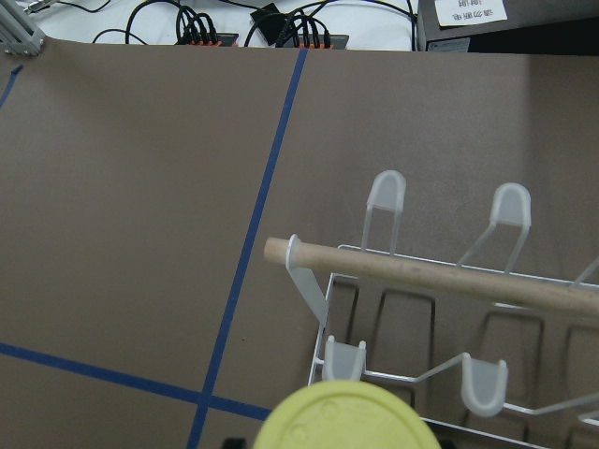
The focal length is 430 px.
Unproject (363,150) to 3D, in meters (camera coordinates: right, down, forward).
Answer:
(0.065, -0.076, 0.448)

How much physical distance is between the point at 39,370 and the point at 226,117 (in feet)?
1.060

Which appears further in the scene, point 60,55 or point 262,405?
point 60,55

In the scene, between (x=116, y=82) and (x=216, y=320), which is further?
(x=116, y=82)

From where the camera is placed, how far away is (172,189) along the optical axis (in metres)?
0.473

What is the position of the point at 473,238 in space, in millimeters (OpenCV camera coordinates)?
(156, 14, 392)

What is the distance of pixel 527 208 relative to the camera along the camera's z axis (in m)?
0.236

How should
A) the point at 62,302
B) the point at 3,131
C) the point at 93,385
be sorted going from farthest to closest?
the point at 3,131
the point at 62,302
the point at 93,385

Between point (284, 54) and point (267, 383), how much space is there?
37.0 centimetres

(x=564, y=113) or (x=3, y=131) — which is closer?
(x=564, y=113)

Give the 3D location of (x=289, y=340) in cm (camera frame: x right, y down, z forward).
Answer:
(-1.0, 10.5, 38.5)

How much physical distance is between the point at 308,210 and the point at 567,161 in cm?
24.8

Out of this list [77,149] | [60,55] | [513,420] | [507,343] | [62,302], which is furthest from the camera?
[60,55]

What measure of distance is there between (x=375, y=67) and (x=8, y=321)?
1.563 feet

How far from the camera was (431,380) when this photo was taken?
1.147 ft

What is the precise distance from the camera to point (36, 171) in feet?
1.701

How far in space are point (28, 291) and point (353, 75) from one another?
0.422m

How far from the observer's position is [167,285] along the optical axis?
429mm

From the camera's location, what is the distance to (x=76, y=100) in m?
0.553

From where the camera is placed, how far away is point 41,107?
0.561 metres

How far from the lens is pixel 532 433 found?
0.323 m

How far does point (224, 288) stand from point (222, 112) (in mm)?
210

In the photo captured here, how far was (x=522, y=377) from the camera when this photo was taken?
0.340 m
